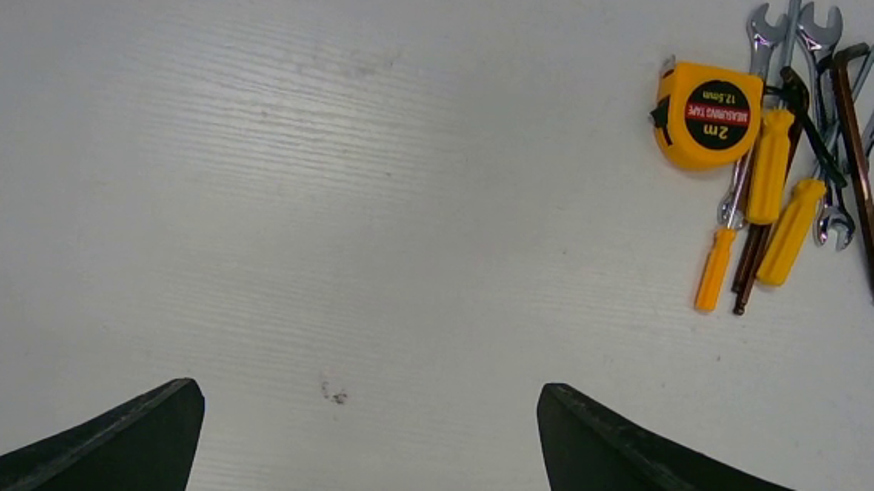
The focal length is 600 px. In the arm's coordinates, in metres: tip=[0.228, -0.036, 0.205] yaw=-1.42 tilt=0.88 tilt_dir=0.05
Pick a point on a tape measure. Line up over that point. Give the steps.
Tape measure: at (707, 113)
Going straight down, the gripper lands at: (338, 352)
Error right in the image ≈ 0.206 m
Error up in the image ≈ 0.137 m
Image right, in the arm's axes = (cos(yaw), sin(yaw)) = (cos(-1.42), sin(-1.42)) = (0.150, -0.989)
Image up, in the arm's axes = (-sin(yaw), cos(yaw)) = (0.989, 0.150)
Move = error right × image right + error up × image up = 0.206 × (0.150, -0.989) + 0.137 × (0.989, 0.150) = (0.166, -0.183) m
New position = tip + move = (0.228, -0.036) + (0.166, -0.183) = (0.394, -0.219) m
Distance to move = √(0.166² + (-0.183)²) = 0.247 m
Already lined up (within 0.02 m)? 0.247 ≥ 0.02, so no
